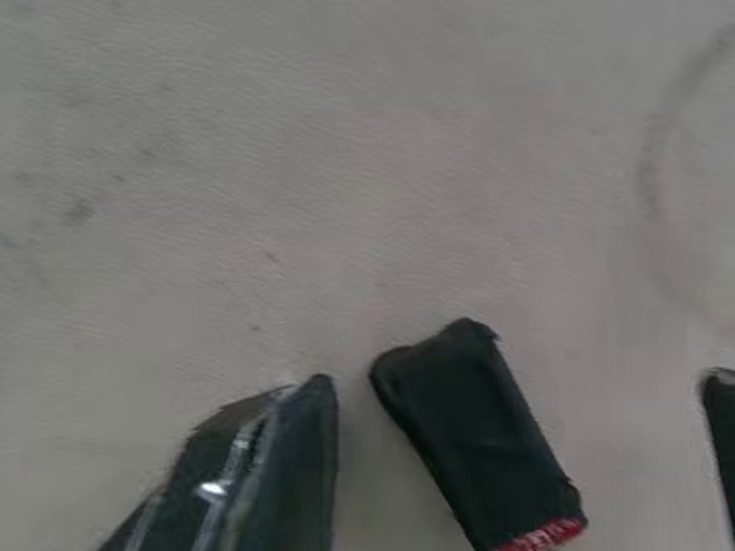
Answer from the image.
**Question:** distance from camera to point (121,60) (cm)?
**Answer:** approximately 9.9 cm

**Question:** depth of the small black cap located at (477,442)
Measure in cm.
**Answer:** approximately 10.4 cm

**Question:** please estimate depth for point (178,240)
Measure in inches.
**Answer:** approximately 4.0 in

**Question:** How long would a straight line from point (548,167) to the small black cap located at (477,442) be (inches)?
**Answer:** approximately 1.6 in

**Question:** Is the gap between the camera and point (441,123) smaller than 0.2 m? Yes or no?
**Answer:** yes

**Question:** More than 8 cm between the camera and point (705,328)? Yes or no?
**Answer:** yes

